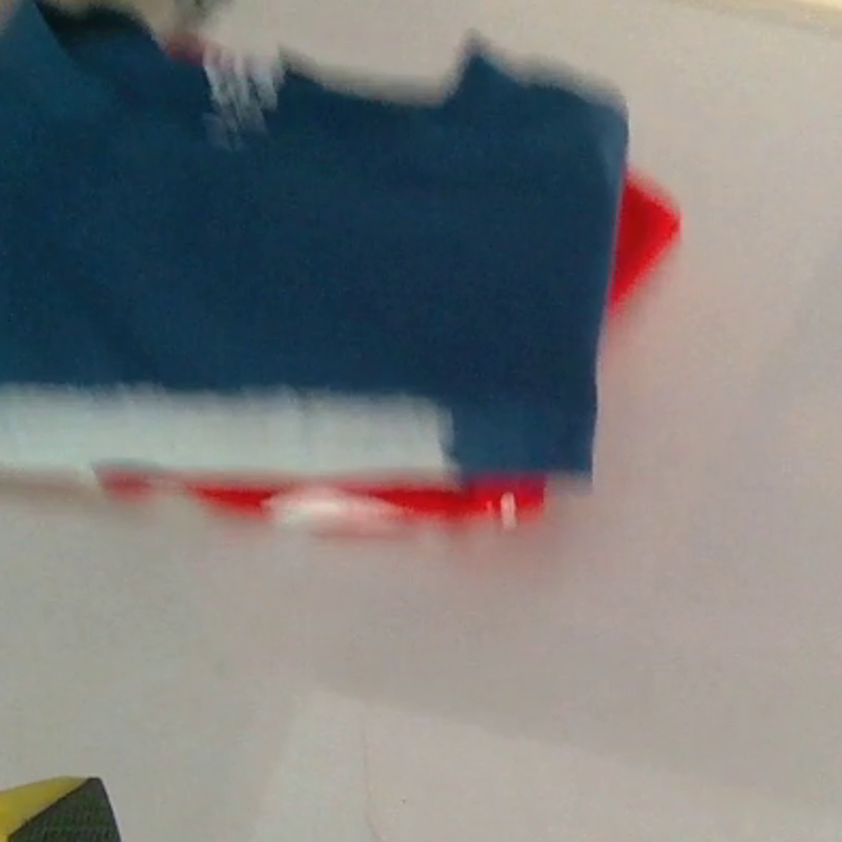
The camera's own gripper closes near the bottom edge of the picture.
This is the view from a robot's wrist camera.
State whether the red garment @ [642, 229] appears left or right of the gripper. right
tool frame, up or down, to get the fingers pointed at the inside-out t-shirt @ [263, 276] up
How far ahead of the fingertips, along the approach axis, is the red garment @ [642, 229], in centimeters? 26.1 centimeters
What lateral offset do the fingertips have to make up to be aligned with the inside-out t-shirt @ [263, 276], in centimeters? 7.7 centimeters to the left
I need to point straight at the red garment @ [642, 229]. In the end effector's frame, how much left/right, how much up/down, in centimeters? 4.3 centimeters to the right; 3.0 centimeters up
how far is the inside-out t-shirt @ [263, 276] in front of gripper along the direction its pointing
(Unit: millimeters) 179 millimeters
